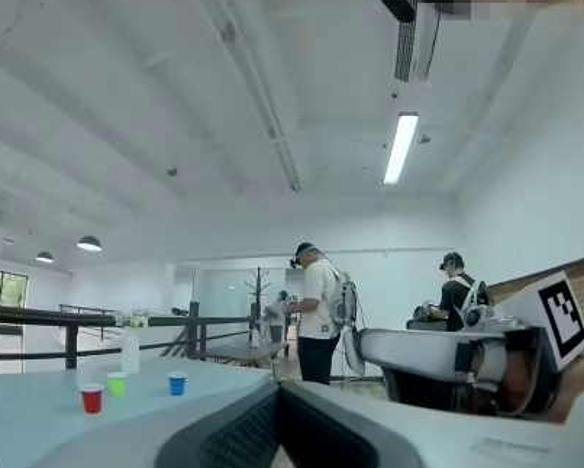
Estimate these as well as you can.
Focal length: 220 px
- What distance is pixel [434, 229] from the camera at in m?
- 3.58 metres
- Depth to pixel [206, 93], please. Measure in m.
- 2.51 metres
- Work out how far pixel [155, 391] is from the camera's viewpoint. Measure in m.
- 0.61 metres
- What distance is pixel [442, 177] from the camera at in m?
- 3.44 metres
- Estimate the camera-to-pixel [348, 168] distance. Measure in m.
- 3.75 metres
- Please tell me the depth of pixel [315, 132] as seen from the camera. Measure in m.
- 3.07 metres
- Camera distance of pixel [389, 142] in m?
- 3.04 metres
